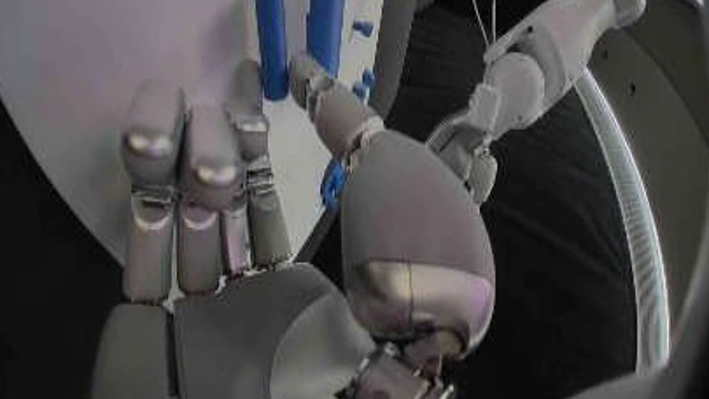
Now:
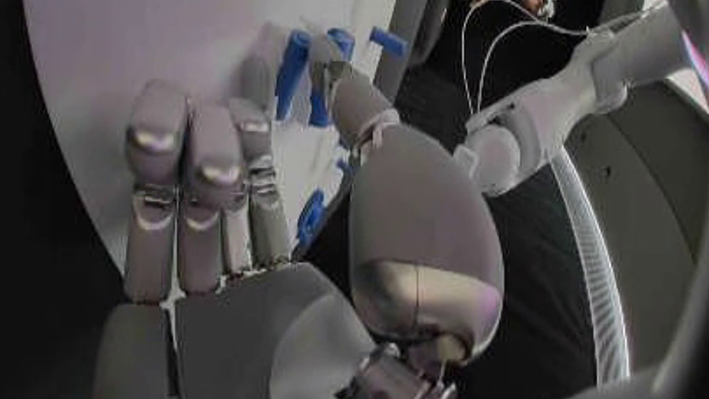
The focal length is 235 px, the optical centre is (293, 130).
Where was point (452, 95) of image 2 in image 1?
[466, 29]
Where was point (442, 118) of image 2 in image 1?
[457, 57]
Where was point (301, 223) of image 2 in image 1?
[324, 189]
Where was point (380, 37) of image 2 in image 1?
out of view
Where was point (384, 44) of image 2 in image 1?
out of view
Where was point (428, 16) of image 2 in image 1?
out of view
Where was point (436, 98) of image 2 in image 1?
[451, 34]
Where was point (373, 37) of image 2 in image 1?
out of view
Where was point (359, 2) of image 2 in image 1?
out of view
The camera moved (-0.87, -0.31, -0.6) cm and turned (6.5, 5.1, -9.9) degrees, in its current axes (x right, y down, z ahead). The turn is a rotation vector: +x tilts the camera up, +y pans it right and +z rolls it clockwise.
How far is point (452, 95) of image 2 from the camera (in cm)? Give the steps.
Same point in image 1: (466, 29)
Lens distortion: too large to triangulate
Depth ≈ 208.7 cm
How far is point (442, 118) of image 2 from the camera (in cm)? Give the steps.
Same point in image 1: (457, 57)
Lens distortion: too large to triangulate
Depth ≈ 176.1 cm
